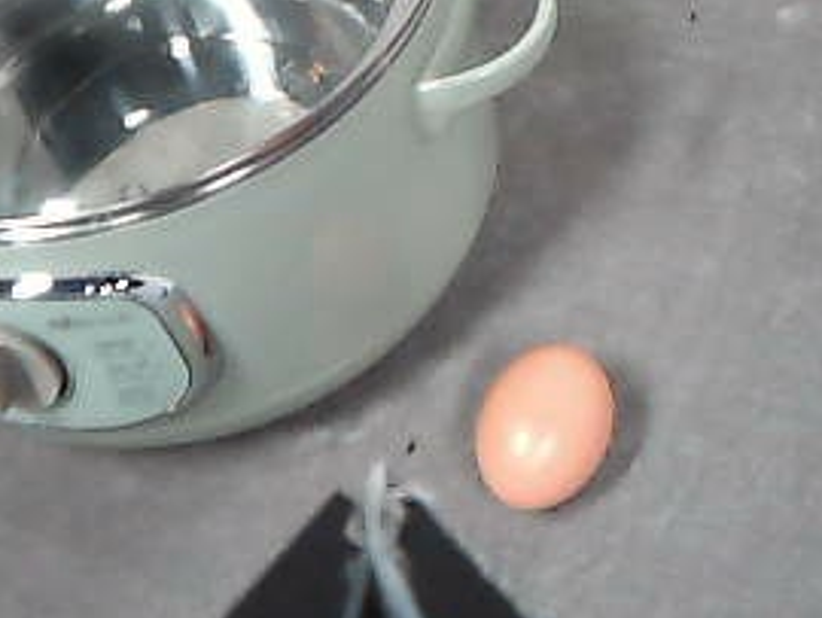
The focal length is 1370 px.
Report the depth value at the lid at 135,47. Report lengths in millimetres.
About 546 millimetres from the camera.
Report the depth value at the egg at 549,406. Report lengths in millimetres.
About 440 millimetres from the camera.
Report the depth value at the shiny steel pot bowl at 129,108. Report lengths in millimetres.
About 560 millimetres from the camera.
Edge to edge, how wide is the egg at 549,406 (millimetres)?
Probably around 44 millimetres.
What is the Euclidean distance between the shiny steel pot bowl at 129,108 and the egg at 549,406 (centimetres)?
I'd say 22.6 centimetres.
